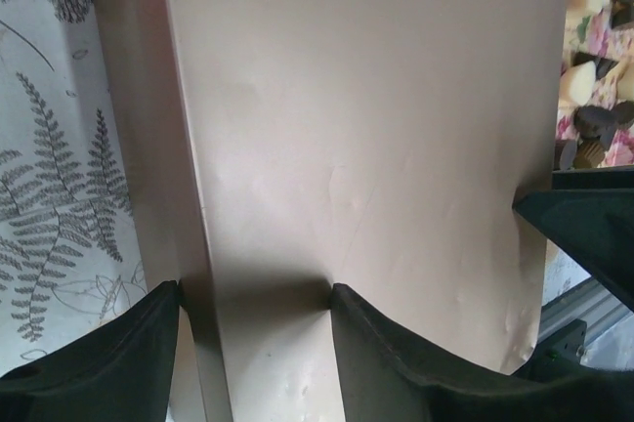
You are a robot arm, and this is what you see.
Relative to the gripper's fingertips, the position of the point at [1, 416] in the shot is lower.
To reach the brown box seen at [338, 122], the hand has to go right.
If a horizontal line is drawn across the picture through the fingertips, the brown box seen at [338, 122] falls above it.
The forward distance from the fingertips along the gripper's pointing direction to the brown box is 1.4 inches.
